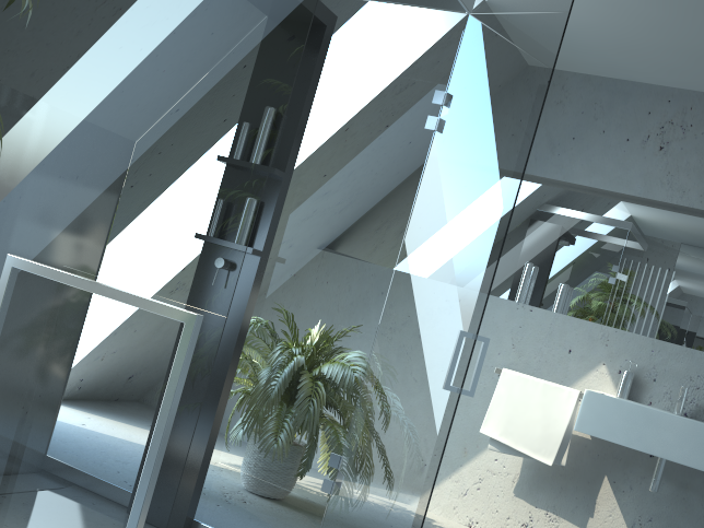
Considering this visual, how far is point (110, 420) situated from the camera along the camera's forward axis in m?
2.52

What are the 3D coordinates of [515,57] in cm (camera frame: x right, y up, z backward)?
(45, 57, -271)

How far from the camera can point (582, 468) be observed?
498 centimetres

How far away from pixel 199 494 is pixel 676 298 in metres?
2.78

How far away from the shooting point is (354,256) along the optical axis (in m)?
3.42

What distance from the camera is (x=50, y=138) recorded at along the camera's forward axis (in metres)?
2.73

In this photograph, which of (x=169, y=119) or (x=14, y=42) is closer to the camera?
(x=169, y=119)

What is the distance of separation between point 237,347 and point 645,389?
2383mm

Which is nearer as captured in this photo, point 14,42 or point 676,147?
point 14,42

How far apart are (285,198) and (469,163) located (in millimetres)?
922

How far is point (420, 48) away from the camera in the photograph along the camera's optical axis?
135 inches

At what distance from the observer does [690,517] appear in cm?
475

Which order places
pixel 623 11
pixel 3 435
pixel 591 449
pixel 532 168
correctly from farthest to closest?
pixel 532 168 > pixel 591 449 > pixel 623 11 > pixel 3 435

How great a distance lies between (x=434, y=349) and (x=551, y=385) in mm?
2404

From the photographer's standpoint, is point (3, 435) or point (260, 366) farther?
point (260, 366)

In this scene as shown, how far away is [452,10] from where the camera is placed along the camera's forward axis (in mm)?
3405

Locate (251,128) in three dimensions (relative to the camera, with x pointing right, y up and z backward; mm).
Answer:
(-256, 346, -2479)

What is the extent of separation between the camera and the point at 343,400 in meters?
3.36

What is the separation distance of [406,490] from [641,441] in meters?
2.31

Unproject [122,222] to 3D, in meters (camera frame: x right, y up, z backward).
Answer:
(-0.62, 0.11, -2.59)

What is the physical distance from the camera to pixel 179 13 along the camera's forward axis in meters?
2.62

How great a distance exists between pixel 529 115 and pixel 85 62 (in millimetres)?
1238

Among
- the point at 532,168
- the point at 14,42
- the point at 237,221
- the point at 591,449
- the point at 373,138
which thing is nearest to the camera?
the point at 237,221
